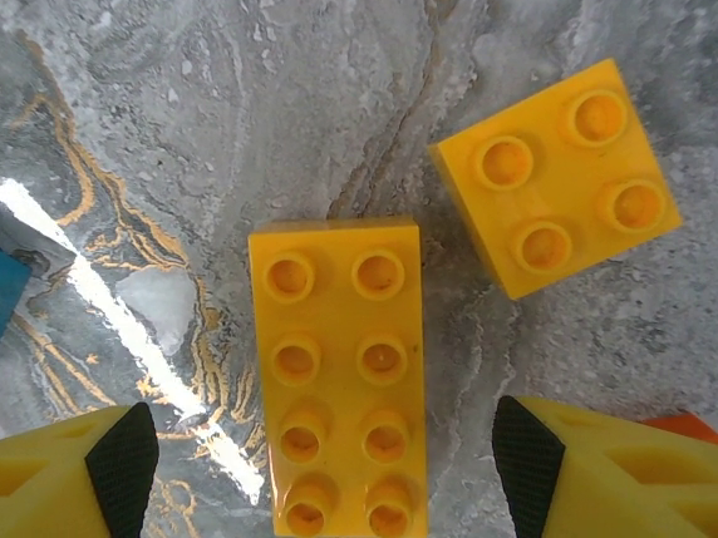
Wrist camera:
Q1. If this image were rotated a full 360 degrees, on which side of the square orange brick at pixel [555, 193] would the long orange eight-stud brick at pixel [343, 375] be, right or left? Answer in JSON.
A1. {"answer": "left"}

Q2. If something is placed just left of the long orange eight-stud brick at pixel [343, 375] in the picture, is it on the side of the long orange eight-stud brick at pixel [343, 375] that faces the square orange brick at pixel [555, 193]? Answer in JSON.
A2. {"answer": "no"}

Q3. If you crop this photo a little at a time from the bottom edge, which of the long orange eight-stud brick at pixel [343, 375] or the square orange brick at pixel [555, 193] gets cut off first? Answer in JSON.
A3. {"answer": "the long orange eight-stud brick"}

